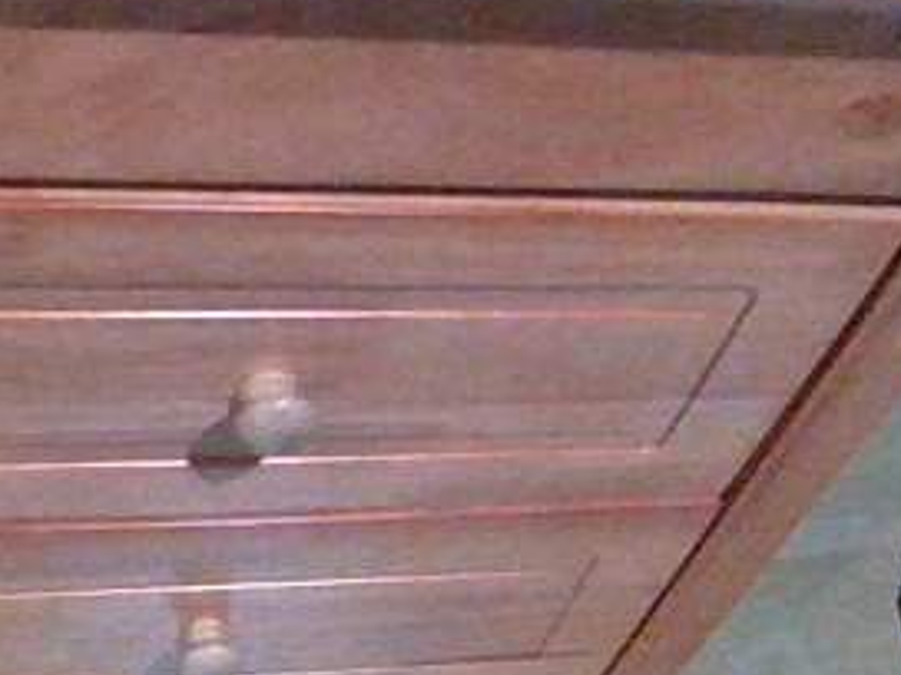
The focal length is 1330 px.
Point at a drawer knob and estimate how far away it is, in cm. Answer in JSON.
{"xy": [273, 418], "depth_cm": 37.6}
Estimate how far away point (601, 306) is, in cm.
38.2
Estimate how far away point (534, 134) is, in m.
0.329
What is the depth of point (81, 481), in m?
0.410
